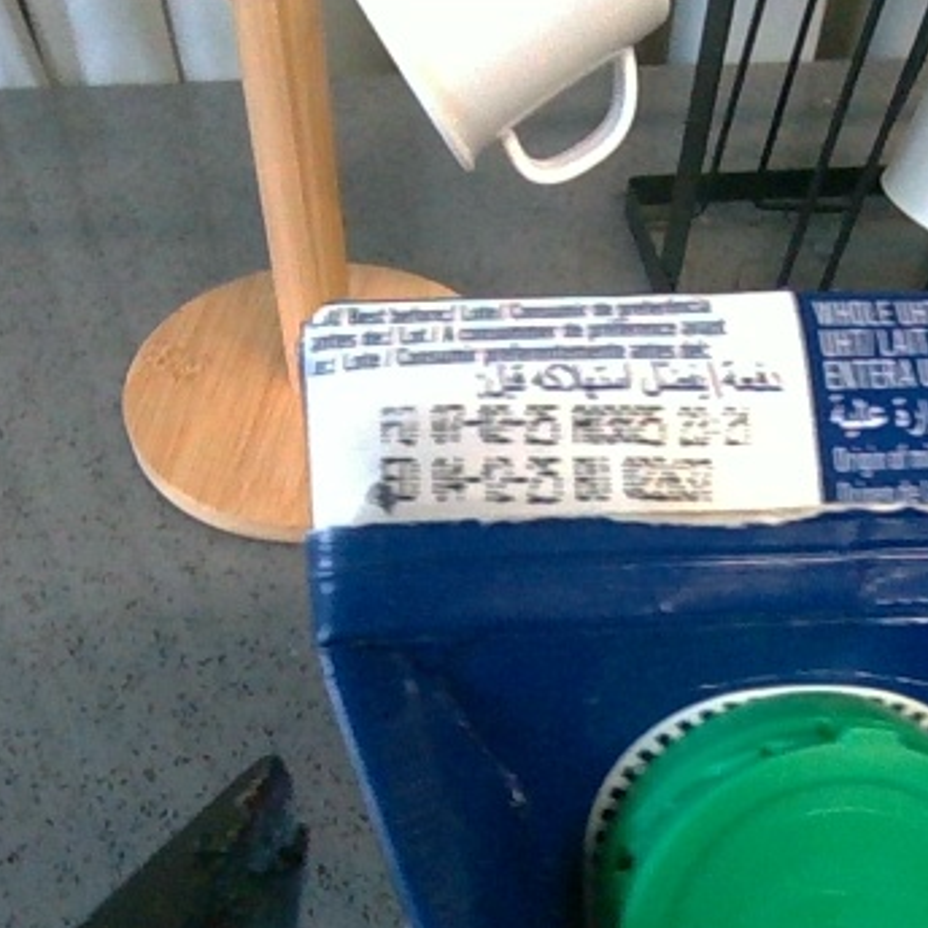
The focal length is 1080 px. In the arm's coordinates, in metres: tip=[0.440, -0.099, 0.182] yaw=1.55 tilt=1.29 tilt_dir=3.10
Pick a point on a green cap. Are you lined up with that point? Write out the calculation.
Green cap: at (810, 918)
Spot straight below the gripper: (633, 772)
Gap right in the picture ≈ 0.007 m
Gap up in the picture ≈ -0.024 m
Picture right, in the arm's axes = (cos(yaw), sin(yaw)) = (cos(1.55), sin(1.55)) = (0.021, 1.000)
Picture up, in the arm's axes = (-sin(yaw), cos(yaw)) = (-1.000, 0.021)
Move = gap right × picture right + gap up × picture up = 0.007 × (0.021, 1.000) + (-0.024) × (-1.000, 0.021) = (0.024, 0.006) m
Goal = tip + move = (0.440, -0.099) + (0.024, 0.006) = (0.464, -0.093) m
Distance to move = √(0.024² + 0.006²) = 0.025 m
Lined up (within 0.02 m)? 0.025 ≥ 0.02, so no
